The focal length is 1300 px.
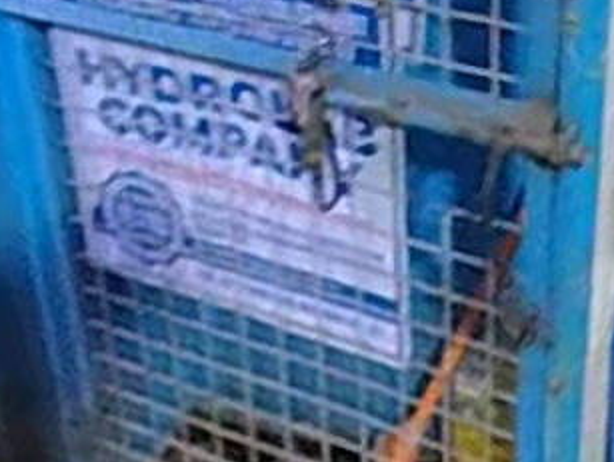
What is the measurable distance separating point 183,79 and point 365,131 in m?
0.239

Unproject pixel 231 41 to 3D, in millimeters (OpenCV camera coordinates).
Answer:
(-81, -201, 1370)

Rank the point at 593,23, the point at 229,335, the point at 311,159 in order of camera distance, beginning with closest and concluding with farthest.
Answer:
the point at 593,23
the point at 311,159
the point at 229,335

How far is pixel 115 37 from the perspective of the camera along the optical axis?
145.8cm

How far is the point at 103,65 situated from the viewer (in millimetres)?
1487

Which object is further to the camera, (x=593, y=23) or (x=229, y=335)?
(x=229, y=335)

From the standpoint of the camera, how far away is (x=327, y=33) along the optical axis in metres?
1.252

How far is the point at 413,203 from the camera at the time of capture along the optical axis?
1.346 metres

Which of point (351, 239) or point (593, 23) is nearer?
point (593, 23)

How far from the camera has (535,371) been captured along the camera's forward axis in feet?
4.435

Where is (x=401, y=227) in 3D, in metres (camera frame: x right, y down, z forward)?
(0.099, -0.004, 1.371)

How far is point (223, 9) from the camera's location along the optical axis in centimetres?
136.2

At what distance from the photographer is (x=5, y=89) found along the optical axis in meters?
1.638

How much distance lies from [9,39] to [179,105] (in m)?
0.249

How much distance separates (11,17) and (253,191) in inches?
13.64

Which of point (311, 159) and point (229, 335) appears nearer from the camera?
point (311, 159)

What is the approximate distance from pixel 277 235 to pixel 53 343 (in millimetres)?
504

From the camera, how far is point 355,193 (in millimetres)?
1383

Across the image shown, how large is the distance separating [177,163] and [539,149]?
0.514 m

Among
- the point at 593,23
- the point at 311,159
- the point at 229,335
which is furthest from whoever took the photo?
the point at 229,335

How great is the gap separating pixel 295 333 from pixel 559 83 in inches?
21.15

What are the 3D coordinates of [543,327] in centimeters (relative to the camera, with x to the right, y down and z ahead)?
(23.9, 9.7, 131.3)

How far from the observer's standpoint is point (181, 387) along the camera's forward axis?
67.98 inches
